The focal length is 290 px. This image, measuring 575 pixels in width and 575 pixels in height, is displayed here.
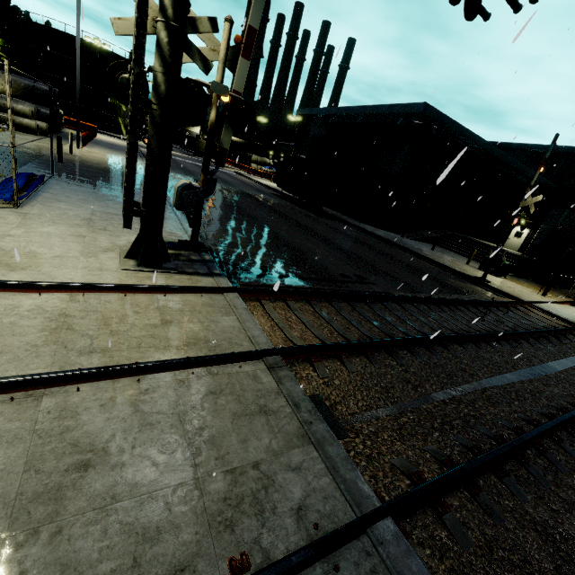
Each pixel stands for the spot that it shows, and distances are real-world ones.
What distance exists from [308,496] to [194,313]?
3291mm

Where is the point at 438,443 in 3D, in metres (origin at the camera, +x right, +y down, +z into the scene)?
(2.07, 2.13, 3.94)

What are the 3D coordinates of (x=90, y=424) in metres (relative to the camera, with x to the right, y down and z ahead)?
(-1.86, 1.29, 2.71)

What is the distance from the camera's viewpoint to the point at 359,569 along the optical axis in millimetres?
2260

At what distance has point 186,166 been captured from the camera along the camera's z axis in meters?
34.2

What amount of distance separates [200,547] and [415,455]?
8.88ft

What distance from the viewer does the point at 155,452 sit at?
2646 millimetres

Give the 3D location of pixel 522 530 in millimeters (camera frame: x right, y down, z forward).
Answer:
(2515, 2602, 3078)

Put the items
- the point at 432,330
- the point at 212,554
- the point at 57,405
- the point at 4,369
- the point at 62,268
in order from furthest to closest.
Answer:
1. the point at 432,330
2. the point at 62,268
3. the point at 4,369
4. the point at 57,405
5. the point at 212,554

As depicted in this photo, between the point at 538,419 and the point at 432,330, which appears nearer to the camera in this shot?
the point at 538,419

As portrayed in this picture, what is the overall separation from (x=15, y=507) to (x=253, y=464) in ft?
5.83

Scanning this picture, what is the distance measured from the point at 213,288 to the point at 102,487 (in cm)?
381

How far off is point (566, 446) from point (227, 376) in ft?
18.0

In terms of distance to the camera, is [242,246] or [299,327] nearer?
[299,327]

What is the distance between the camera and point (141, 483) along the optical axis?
2.38m

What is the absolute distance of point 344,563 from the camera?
2266 millimetres

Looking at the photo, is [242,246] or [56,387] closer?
[56,387]

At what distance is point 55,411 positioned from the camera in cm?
274

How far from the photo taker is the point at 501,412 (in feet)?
16.7

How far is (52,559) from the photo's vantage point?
6.08 ft

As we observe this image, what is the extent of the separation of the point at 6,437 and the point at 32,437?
186 mm

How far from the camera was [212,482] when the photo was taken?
254 cm

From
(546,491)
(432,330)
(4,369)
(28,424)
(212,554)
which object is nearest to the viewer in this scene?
(212,554)
